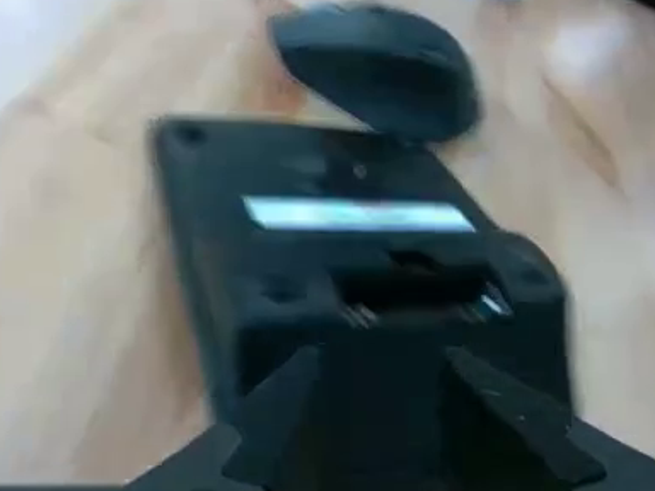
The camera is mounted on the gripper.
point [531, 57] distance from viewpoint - 401 millimeters.
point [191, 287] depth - 155 millimeters.
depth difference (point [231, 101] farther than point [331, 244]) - 82 millimeters.
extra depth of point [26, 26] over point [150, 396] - 80 millimeters.
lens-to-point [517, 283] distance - 161 millimeters.
